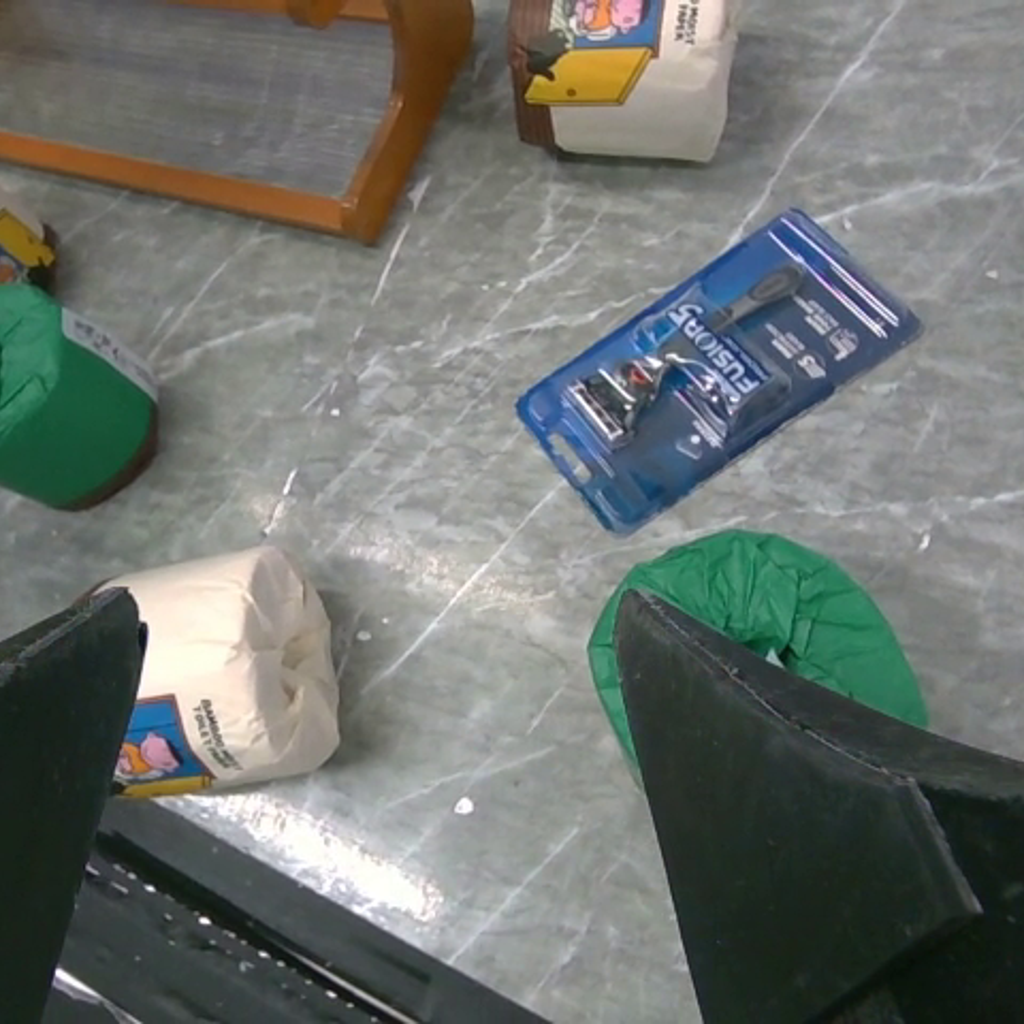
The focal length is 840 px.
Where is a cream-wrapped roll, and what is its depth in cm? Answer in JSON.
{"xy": [240, 694], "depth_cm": 37.5}
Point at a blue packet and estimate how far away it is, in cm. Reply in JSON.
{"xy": [764, 331], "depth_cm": 46.0}
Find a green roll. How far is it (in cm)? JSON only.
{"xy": [20, 395], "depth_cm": 45.8}
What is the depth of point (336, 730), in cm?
44.2
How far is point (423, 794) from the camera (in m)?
0.441
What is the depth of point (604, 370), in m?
0.471
